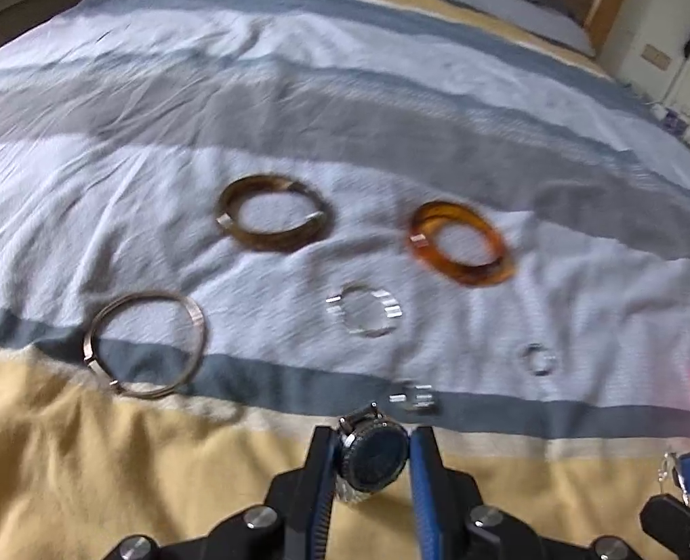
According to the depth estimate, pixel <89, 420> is 160 mm from the camera.
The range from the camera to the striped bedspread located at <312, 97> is 412 mm.
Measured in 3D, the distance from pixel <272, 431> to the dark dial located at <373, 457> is 86 mm.
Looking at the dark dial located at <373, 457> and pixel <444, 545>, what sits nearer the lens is pixel <444, 545>.
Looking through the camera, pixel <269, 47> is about 531 mm away.
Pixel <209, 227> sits 257 mm from the camera.
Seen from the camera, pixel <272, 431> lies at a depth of 180 mm.
